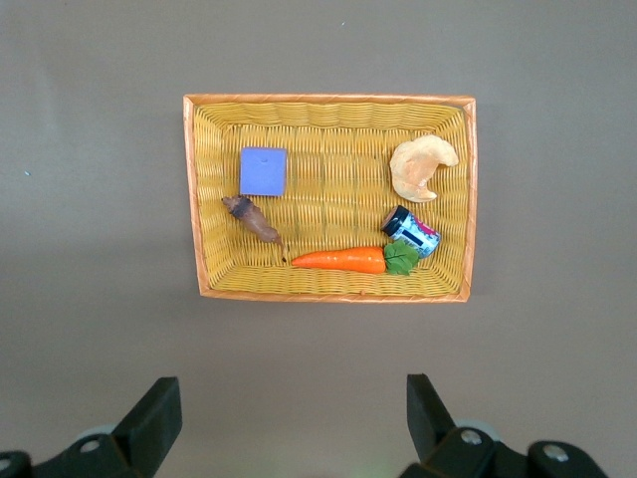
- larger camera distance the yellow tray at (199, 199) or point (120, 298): Point (120, 298).
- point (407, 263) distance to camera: 573 millimetres.
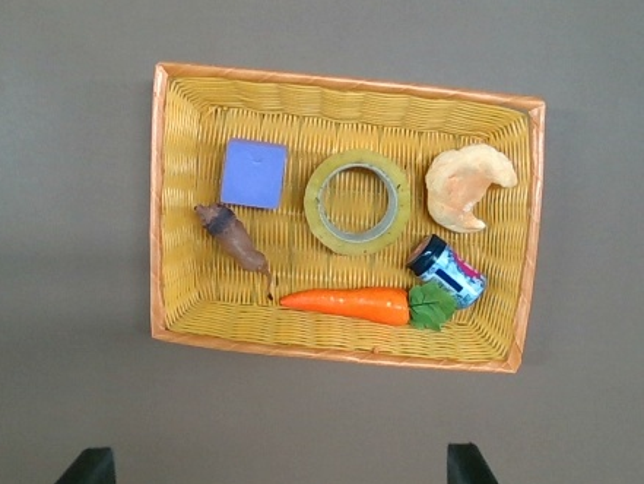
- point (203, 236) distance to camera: 625 millimetres.
